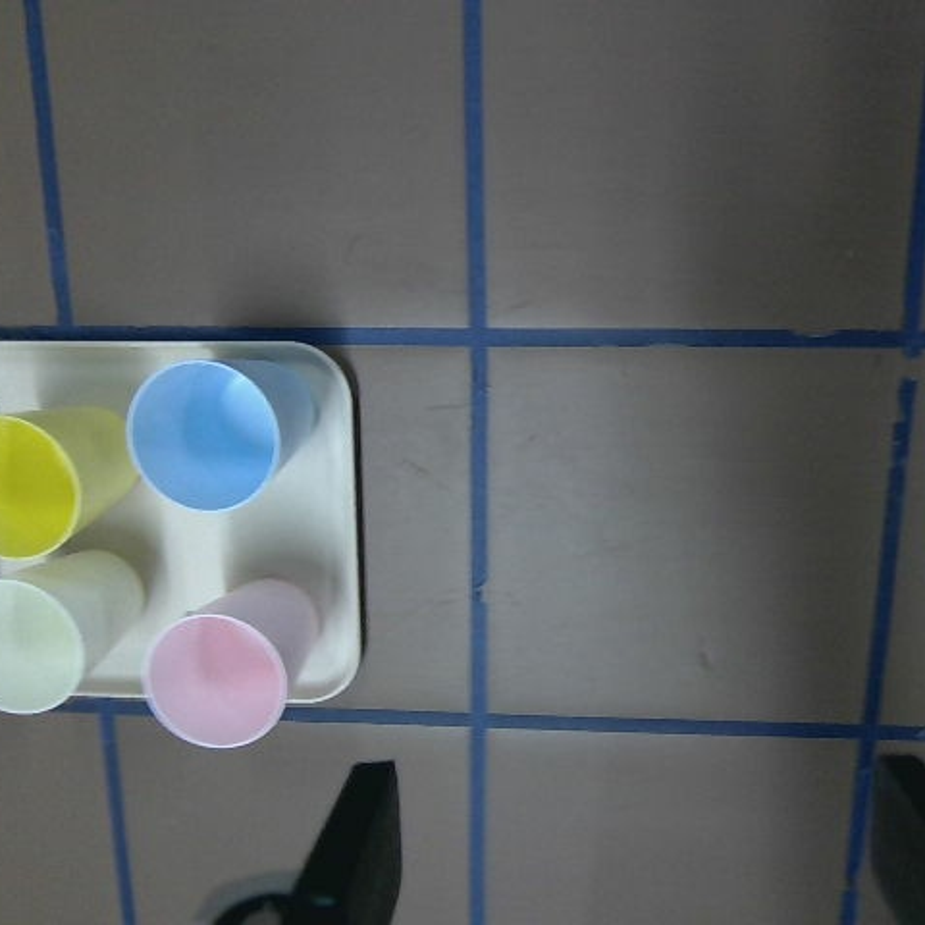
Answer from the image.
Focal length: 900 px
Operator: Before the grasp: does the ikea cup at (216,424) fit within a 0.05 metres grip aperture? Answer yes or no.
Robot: no
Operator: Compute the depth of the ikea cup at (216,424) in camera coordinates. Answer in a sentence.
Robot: Measured from the camera, the ikea cup at (216,424) is 49.6 centimetres away.
